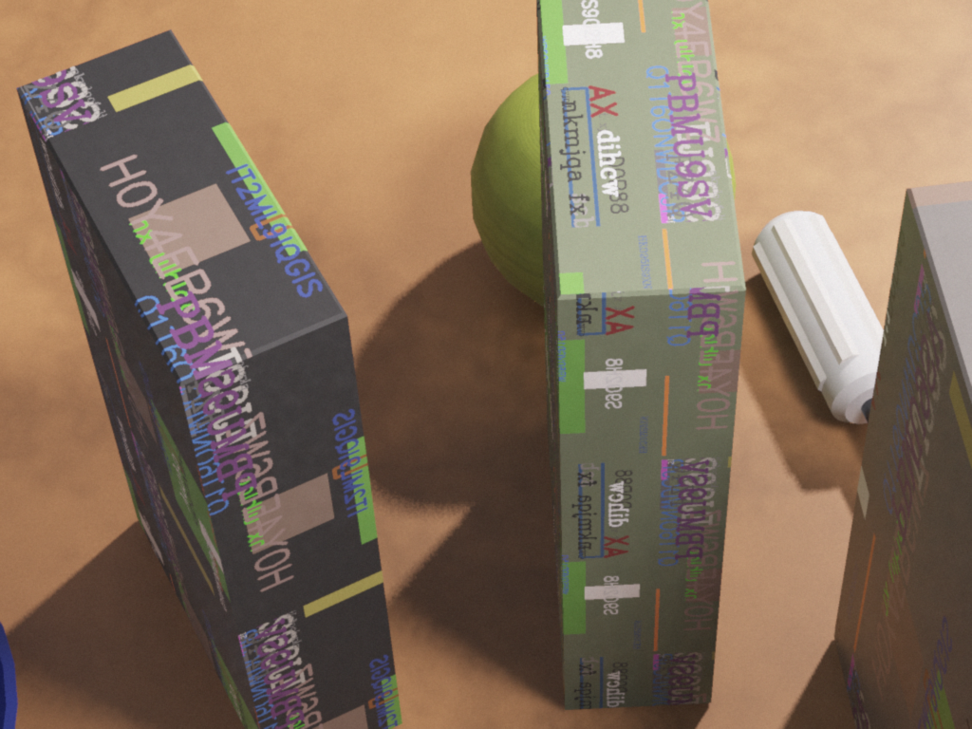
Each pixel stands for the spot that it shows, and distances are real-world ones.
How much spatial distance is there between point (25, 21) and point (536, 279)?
22.7cm

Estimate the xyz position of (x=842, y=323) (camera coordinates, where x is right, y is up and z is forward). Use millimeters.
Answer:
(102, 12, 679)

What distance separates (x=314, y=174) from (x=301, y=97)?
34 millimetres

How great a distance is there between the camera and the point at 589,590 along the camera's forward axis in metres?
0.586

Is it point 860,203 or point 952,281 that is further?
point 860,203

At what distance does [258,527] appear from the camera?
533 millimetres

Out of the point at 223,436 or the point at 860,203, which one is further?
the point at 860,203

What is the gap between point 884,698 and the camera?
585 millimetres

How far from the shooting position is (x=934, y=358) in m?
0.489

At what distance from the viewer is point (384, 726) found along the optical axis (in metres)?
0.630

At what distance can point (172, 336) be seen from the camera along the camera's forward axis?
489 millimetres

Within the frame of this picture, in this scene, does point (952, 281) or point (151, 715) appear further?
point (151, 715)

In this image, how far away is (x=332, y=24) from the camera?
0.793 meters

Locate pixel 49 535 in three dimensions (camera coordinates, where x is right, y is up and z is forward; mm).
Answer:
(-124, -49, 674)

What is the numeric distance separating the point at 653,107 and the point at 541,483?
18.2 cm

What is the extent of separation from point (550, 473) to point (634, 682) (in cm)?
8.1

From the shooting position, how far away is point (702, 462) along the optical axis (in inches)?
21.35

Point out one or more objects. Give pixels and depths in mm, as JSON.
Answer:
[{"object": "screwdriver", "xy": [822, 309], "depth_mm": 682}]
